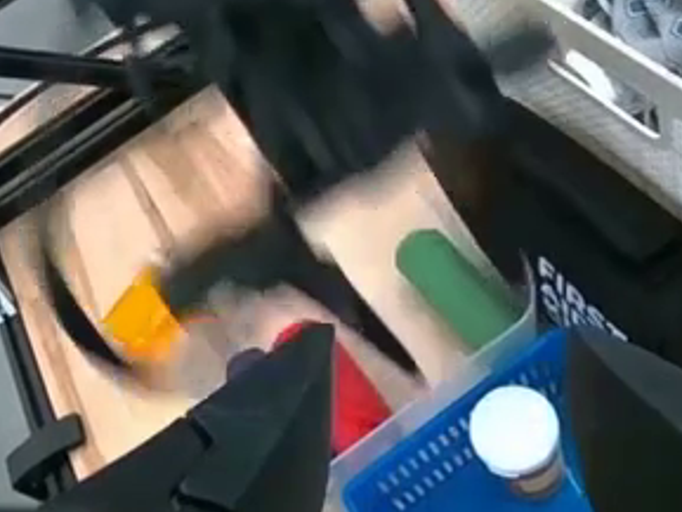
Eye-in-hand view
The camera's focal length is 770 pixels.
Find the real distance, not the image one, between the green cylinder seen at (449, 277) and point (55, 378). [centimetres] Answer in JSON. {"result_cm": 32.8}
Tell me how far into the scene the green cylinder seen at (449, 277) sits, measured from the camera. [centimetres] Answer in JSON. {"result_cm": 49.0}
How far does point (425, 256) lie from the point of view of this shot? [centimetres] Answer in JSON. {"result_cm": 50.4}
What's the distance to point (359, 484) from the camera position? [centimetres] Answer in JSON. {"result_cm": 41.6}
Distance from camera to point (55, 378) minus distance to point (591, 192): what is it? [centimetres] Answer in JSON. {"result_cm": 25.4}
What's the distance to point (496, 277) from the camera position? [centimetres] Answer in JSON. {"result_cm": 51.0}
